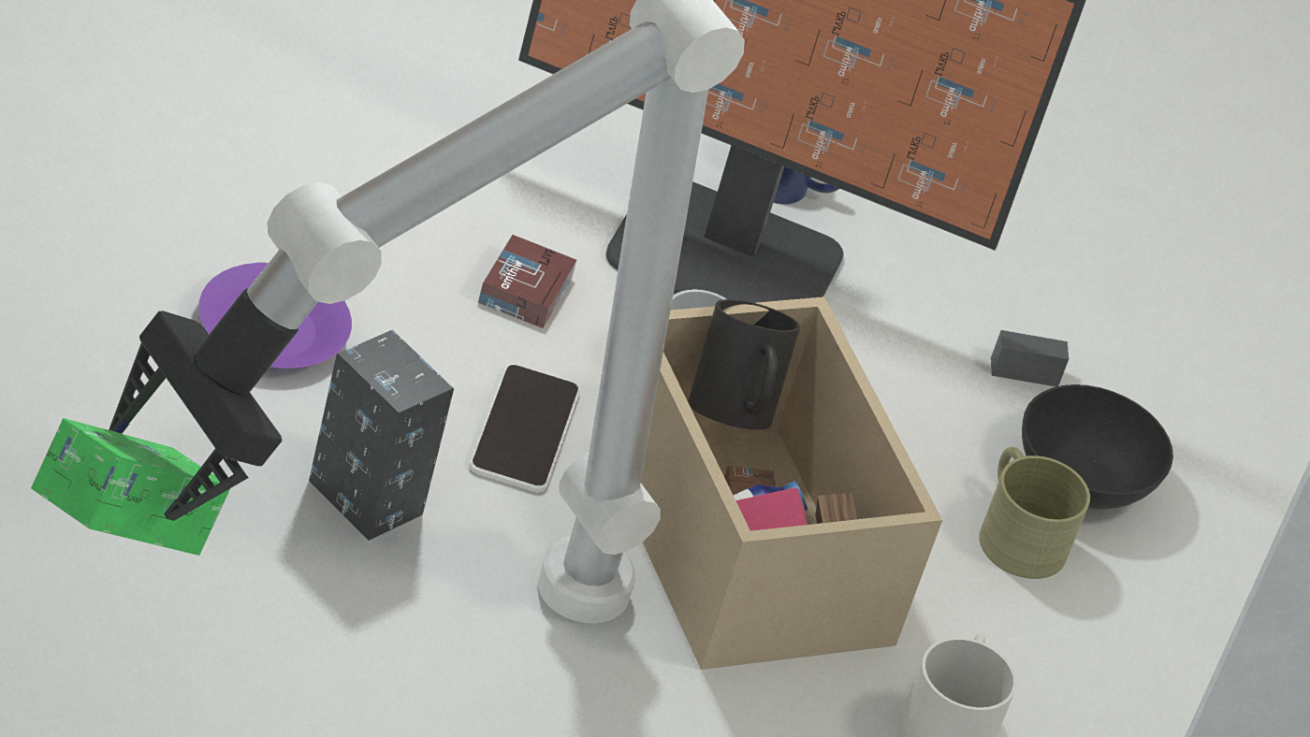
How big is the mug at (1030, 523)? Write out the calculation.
Real size ≈ 12.0 cm
Edges: (1015, 574), (1051, 458)
Size in pixels = √((1051 − 1015)² + (574 − 458)²) = 121 px
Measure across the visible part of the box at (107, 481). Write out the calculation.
Real size ≈ 15.2 cm
Edges: (42, 464), (219, 512)
Size in pixels = √((219 − 42)² + (512 − 464)²) = 183 px
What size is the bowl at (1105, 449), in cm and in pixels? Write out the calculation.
Real size ≈ 14.8 cm
Edges: (1038, 394), (1154, 489)
Size in pixels = √((1154 − 1038)² + (489 − 394)²) = 150 px
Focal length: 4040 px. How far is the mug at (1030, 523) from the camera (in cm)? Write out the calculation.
Distance = focal length × real size / size in pixels = 4040 × 12.0 / 121 = 400.7 cm
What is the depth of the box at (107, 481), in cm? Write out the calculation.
Distance = focal length × real size / size in pixels = 4040 × 15.2 / 183 = 335.6 cm
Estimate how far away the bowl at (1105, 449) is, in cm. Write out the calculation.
Distance = focal length × real size / size in pixels = 4040 × 14.8 / 150 = 398.6 cm
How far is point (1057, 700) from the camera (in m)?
3.791
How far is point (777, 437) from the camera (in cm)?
396.9
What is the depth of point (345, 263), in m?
3.202
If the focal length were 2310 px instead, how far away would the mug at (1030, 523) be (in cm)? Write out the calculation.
Distance = focal length × real size / size in pixels = 2310 × 12.0 / 121 = 229.1 cm
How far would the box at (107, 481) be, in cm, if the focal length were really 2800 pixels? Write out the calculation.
Distance = focal length × real size / size in pixels = 2800 × 15.2 / 183 = 232.6 cm
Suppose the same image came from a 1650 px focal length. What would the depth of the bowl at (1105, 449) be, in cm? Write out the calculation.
Distance = focal length × real size / size in pixels = 1650 × 14.8 / 150 = 162.8 cm
